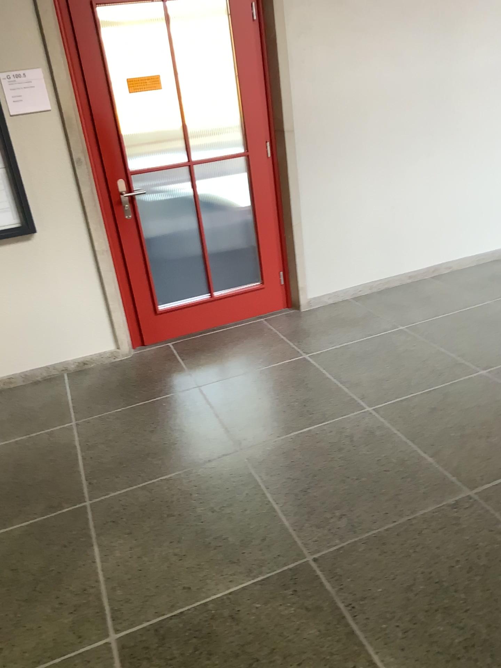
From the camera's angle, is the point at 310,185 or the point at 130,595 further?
the point at 310,185

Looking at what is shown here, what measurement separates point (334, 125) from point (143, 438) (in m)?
2.34

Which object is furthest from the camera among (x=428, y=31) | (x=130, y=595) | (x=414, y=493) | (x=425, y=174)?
(x=425, y=174)

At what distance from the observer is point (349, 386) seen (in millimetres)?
2928

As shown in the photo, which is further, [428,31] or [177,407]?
[428,31]

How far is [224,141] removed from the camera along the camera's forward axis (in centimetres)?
345

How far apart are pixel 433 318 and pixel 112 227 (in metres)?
2.10

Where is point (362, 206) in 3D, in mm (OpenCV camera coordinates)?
(785, -889, 3902)

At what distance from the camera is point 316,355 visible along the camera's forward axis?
3.30m

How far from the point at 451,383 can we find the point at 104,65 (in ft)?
8.31

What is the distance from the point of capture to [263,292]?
390 centimetres

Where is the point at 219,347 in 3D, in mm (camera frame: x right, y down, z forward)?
(-208, 96, 3553)

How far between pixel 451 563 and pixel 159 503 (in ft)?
3.67

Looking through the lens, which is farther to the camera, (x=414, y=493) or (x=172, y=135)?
(x=172, y=135)

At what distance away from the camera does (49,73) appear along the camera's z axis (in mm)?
2930

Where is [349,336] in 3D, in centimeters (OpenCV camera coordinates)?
(62, 3, 347)

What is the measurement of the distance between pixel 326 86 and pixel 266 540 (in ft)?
9.15

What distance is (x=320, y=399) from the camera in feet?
9.35

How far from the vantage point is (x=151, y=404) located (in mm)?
2982

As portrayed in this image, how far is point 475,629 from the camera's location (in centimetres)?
160

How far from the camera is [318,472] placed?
2316mm

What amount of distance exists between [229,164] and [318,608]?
2.65 m

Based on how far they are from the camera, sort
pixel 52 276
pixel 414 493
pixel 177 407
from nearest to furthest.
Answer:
pixel 414 493, pixel 177 407, pixel 52 276
